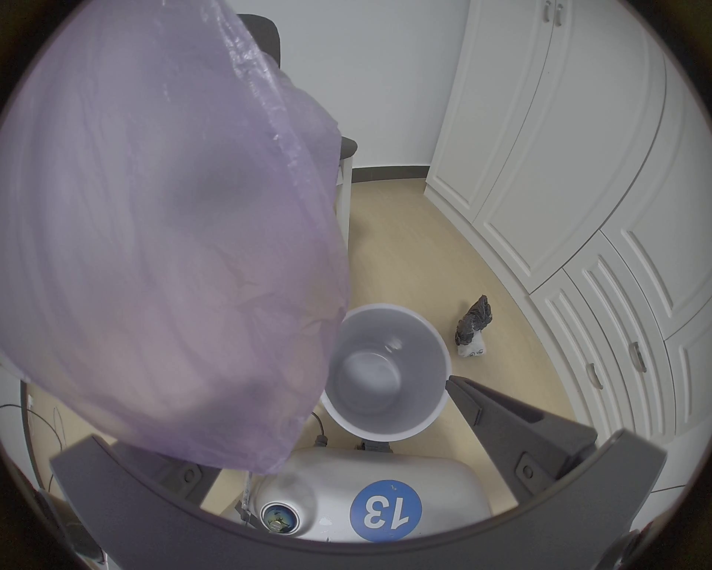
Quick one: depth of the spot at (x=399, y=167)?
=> 107.8 centimetres
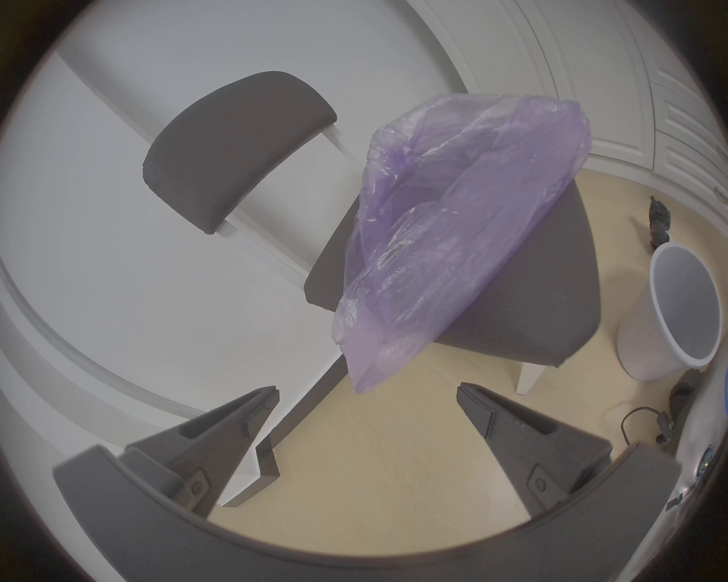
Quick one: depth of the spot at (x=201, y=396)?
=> 47.7 centimetres
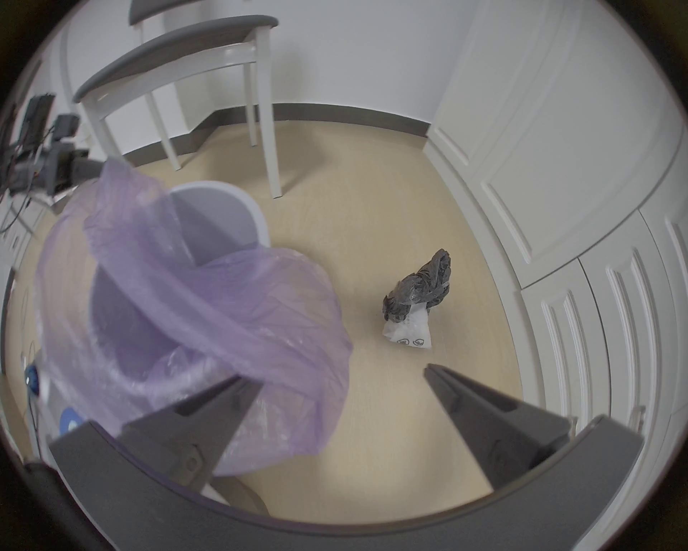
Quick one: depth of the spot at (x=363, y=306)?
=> 39.4 centimetres
